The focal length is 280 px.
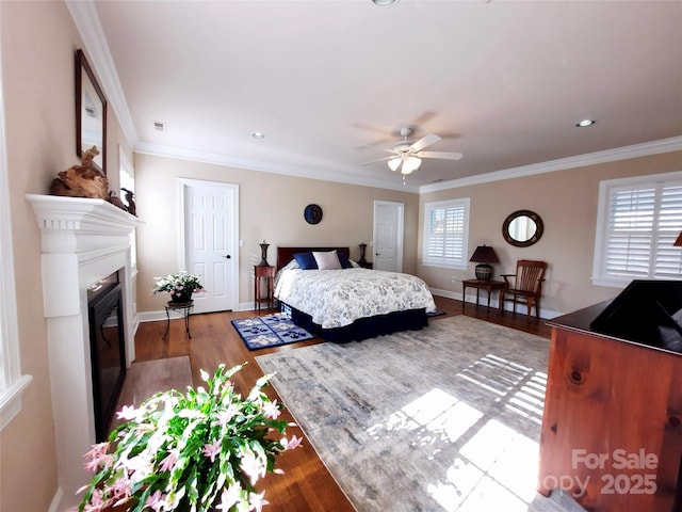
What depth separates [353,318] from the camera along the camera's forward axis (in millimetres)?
3250

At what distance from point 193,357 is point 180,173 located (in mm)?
2802

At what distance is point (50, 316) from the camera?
121 centimetres

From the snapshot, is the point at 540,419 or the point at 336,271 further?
the point at 336,271

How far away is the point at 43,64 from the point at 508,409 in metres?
3.39

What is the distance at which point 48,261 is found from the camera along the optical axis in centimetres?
120

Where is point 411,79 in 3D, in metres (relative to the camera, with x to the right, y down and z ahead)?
(0.58, -1.44, 2.28)

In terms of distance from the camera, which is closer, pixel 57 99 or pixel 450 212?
pixel 57 99

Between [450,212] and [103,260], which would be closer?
[103,260]

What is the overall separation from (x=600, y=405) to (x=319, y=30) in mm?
2532

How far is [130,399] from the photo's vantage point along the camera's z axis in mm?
2111

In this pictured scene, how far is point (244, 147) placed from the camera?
4.05 meters

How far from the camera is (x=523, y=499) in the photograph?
4.53 ft

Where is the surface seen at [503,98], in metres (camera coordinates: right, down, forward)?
(1.48, -1.43, 2.54)

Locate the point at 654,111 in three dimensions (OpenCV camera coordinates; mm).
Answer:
(3063, -1409, 2715)

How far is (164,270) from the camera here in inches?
163

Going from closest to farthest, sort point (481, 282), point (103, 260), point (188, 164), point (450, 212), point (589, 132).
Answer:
point (103, 260)
point (589, 132)
point (188, 164)
point (481, 282)
point (450, 212)

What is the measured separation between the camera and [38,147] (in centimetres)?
119

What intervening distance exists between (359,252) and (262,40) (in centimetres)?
446

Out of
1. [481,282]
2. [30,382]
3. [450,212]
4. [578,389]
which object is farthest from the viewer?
[450,212]

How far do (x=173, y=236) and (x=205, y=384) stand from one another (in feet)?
8.48

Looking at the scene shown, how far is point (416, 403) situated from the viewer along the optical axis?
2.14 m

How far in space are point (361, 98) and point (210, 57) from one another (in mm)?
1277
